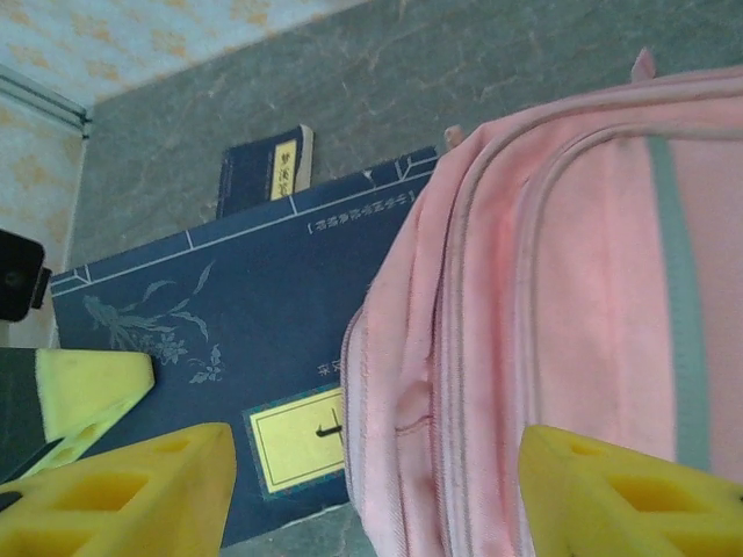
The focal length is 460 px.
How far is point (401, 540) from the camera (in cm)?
15.6
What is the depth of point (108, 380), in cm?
17.6
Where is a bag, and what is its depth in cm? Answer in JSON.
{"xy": [558, 284], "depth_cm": 15.8}
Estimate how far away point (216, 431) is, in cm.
8.5
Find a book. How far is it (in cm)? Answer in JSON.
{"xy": [244, 342], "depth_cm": 18.7}
